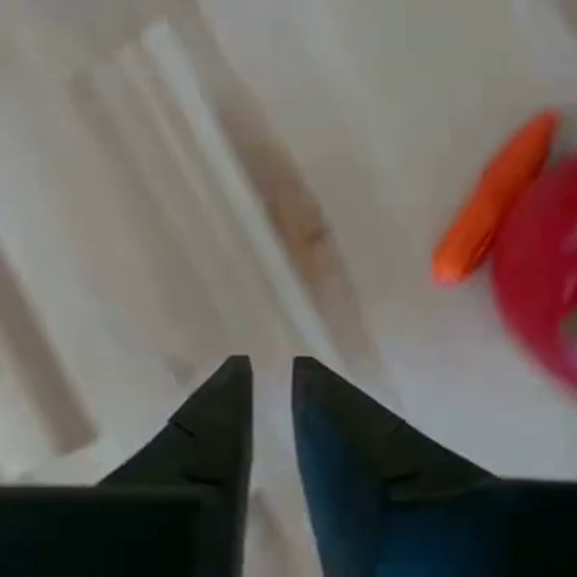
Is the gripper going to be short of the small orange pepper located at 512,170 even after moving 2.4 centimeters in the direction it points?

yes

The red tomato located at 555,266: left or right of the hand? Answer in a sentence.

In this image, the red tomato located at 555,266 sits on the gripper's right.

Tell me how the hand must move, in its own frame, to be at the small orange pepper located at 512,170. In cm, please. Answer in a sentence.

Measured from the fingertips in the gripper's frame, the small orange pepper located at 512,170 lies 7 centimeters right, 4 centimeters up and 5 centimeters forward.

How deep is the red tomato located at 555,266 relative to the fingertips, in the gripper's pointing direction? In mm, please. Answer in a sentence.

Along where the gripper points, the separation between its tips and the red tomato located at 555,266 is 13 millimeters.

